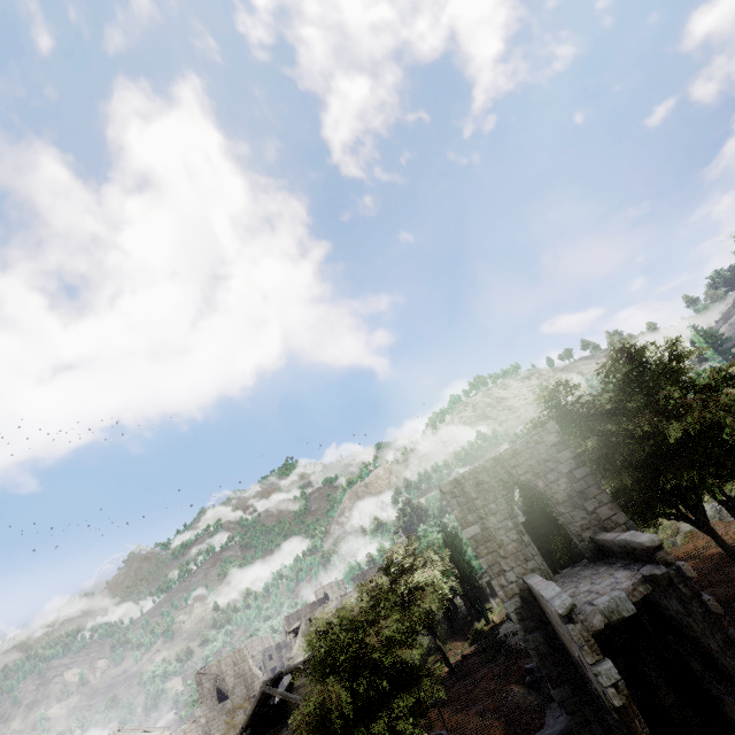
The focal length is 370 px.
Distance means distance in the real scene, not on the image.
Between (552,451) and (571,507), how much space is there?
7.61 ft

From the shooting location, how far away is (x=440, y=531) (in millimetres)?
34719

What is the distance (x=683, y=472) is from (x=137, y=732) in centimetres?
7048

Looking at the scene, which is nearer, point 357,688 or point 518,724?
point 357,688

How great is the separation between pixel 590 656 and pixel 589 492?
765 centimetres

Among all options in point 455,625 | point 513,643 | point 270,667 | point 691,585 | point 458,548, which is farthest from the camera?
point 270,667

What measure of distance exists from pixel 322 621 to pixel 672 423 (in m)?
15.7

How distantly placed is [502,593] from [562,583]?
7.52 feet

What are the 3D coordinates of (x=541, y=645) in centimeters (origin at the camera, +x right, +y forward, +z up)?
(652, 1377, -1043)

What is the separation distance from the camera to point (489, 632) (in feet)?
89.0

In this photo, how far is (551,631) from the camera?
546 inches

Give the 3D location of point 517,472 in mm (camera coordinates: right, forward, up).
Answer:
(6672, 16359, -4678)

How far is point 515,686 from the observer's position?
19000mm

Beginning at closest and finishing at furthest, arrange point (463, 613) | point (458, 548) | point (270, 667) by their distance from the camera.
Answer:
1. point (458, 548)
2. point (463, 613)
3. point (270, 667)

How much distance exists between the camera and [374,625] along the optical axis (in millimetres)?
15930

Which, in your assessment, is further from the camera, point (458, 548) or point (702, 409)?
point (458, 548)

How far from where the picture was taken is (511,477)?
16.2 metres

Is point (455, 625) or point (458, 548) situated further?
point (455, 625)

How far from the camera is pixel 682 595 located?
990 cm

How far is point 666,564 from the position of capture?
10148mm

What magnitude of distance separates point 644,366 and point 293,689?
3486 centimetres

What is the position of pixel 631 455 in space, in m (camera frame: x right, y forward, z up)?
(11.30, 15.76, -3.77)

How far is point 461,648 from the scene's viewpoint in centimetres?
3111
